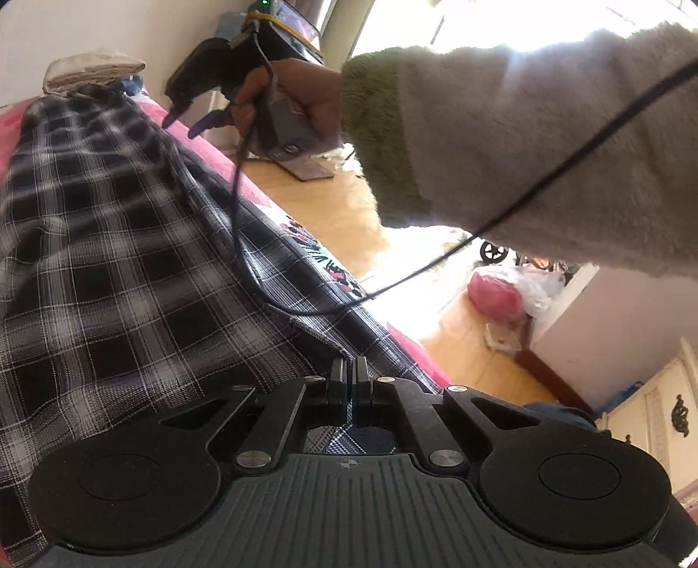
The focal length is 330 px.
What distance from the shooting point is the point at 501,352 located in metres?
1.141

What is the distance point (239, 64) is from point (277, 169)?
56.71 inches

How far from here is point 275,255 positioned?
9.29 inches

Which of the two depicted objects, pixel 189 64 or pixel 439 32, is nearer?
pixel 189 64

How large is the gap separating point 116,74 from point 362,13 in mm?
1363

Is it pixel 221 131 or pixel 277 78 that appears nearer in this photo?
pixel 277 78

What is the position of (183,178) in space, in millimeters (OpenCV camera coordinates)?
(-155, -104, 267)

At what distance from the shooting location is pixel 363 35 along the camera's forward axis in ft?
4.353

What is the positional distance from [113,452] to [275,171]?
164.6 cm

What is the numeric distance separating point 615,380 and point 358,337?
1185 mm

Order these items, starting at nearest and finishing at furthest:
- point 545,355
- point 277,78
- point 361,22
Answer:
point 277,78 < point 545,355 < point 361,22

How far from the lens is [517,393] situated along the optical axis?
1.012m

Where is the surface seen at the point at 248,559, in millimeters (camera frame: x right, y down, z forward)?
(-15, 40, 35)

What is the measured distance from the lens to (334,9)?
1.229 m

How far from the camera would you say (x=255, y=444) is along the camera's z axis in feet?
0.215

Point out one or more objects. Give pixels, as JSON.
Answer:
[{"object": "black-and-white plaid garment", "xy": [109, 261]}, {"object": "black cable", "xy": [235, 218]}, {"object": "fluffy sleeve", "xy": [523, 153]}]

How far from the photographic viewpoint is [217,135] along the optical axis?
1.423 meters

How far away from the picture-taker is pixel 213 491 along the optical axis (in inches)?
1.89
